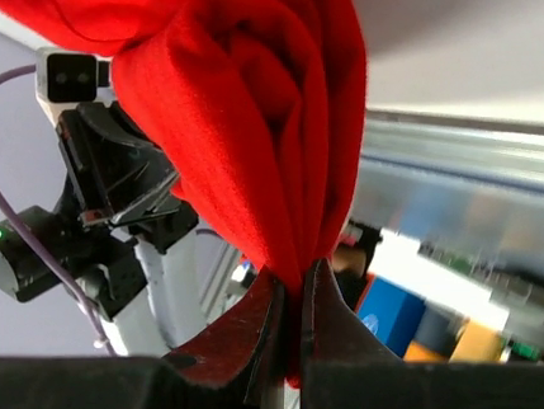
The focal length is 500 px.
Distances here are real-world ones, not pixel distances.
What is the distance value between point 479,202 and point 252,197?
26.5cm

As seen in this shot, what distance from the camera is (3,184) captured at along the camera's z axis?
787mm

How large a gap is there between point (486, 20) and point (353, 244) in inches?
64.51

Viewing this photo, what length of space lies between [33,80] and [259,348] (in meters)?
0.806

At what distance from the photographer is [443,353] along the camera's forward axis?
2640mm

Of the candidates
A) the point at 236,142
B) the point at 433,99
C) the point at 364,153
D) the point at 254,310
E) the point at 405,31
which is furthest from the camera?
the point at 364,153

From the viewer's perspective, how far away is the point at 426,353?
8.926 ft

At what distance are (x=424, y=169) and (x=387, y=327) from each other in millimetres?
2728

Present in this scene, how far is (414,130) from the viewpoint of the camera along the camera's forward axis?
0.257m

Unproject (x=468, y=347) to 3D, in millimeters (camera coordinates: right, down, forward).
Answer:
(984, 716, 2412)

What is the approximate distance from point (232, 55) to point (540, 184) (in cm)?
18.3

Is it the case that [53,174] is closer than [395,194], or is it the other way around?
[395,194]

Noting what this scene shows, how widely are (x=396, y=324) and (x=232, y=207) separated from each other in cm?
291.0

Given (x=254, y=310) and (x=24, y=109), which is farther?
(x=24, y=109)

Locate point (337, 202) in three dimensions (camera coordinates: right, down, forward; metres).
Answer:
(0.020, -0.001, 0.150)

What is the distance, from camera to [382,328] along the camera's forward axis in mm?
2912

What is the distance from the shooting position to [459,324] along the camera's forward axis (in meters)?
2.622

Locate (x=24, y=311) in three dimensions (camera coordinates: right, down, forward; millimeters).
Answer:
(-394, 172, 832)

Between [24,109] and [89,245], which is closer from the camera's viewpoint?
[89,245]

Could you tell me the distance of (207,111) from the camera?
5.14 inches

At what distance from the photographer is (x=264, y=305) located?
0.101 metres

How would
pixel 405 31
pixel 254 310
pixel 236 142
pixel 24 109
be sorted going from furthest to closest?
1. pixel 24 109
2. pixel 405 31
3. pixel 236 142
4. pixel 254 310

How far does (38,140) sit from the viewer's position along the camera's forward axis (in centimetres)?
79.6
